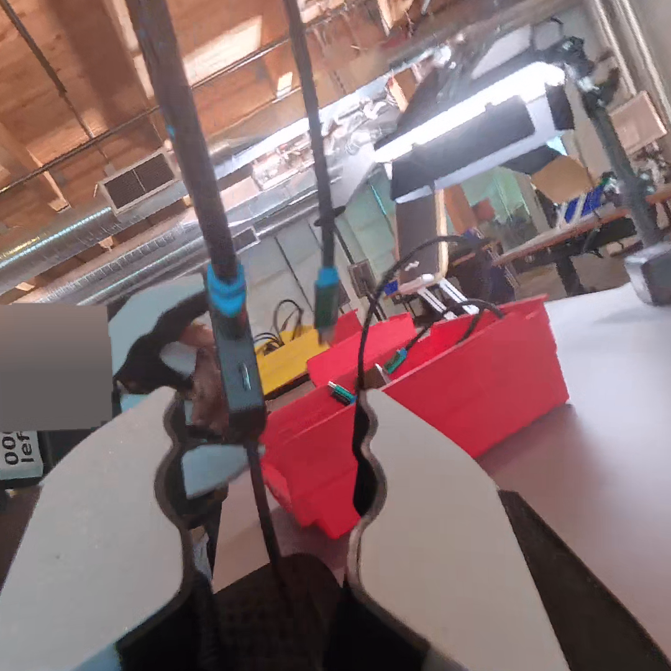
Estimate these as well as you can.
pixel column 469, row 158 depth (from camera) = 881 millimeters.
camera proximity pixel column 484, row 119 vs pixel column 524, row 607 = Pixel column 524, row 607.
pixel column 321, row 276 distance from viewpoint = 272 millimeters.
